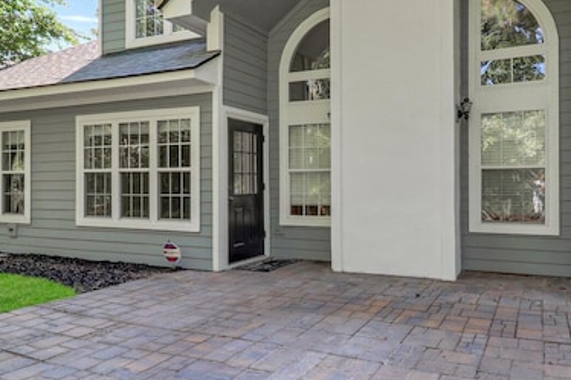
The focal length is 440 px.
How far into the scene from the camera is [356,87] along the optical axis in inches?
233

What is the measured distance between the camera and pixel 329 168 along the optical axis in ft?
22.5

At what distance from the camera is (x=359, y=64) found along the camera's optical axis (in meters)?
5.87

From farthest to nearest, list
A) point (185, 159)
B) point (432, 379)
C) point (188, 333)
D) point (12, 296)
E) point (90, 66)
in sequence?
point (90, 66) > point (185, 159) > point (12, 296) > point (188, 333) > point (432, 379)

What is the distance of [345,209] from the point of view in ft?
19.8

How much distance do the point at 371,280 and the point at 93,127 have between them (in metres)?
5.20

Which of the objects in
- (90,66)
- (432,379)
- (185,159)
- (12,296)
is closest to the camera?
(432,379)

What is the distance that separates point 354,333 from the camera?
3741mm

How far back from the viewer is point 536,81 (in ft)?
17.5

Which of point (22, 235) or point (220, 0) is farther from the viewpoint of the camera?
point (22, 235)

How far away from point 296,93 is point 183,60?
5.77ft

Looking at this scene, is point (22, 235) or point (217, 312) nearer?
point (217, 312)

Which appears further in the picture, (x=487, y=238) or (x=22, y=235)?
(x=22, y=235)

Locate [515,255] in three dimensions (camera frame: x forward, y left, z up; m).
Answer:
(5.53, -3.07, -0.88)

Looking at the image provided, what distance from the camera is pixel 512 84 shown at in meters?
5.50

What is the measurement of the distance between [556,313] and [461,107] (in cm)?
289

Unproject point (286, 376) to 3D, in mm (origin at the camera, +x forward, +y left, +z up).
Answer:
(3033, -26, -1242)

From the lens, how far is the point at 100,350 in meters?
3.75

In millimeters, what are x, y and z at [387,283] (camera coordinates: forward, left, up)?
(5387, -1278, -1151)

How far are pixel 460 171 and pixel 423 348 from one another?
10.3 feet

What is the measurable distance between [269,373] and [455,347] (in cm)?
144

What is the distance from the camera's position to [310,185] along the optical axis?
705cm

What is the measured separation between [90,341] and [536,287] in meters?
4.59
